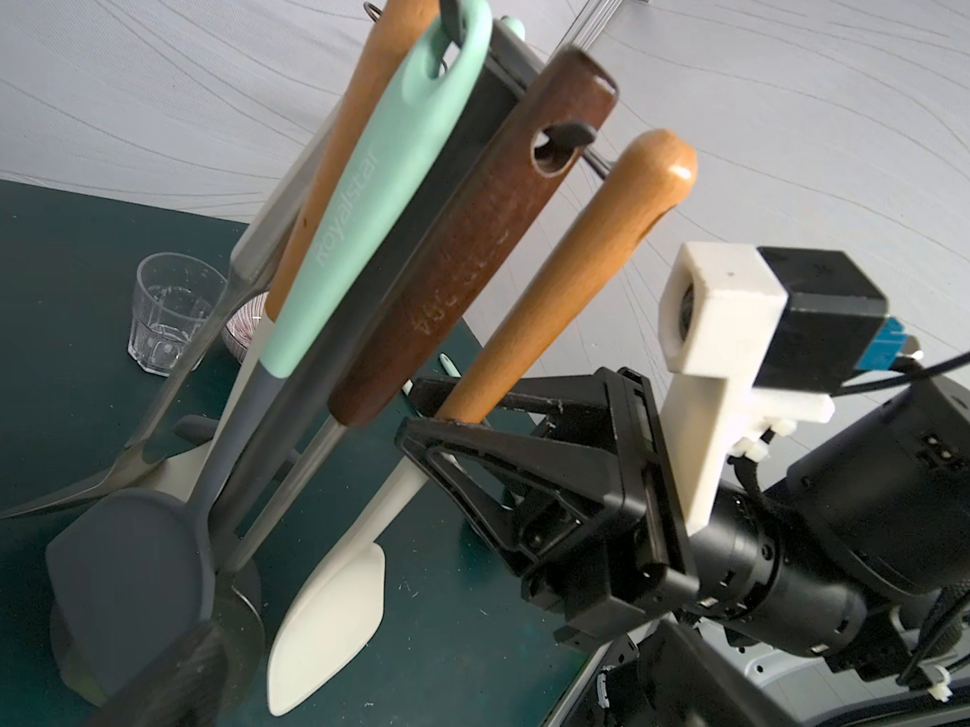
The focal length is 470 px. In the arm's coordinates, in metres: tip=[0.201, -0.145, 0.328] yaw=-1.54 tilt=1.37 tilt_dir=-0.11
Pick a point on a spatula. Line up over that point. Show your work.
Spatula: at (565, 286)
Where the gripper would land: below the image
Offset right in the image: about 0.013 m
Offset up in the image: about 0.083 m
Image right, in the arm's axes = (cos(yaw), sin(yaw)) = (cos(-1.54), sin(-1.54)) = (0.031, -1.000)
Image up, in the arm's axes = (-sin(yaw), cos(yaw)) = (1.000, 0.031)
Move = offset right * image right + offset up * image up = 0.013 * (0.031, -1.000) + 0.083 * (1.000, 0.031) = (0.083, -0.010) m
Target = tip + move = (0.201, -0.145) + (0.083, -0.010) = (0.284, -0.155) m
Length of the move = sqrt(0.083^2 + (-0.010)^2) = 0.084 m
Lined up before the move (within 0.02 m)? 0.084 >= 0.02, so no
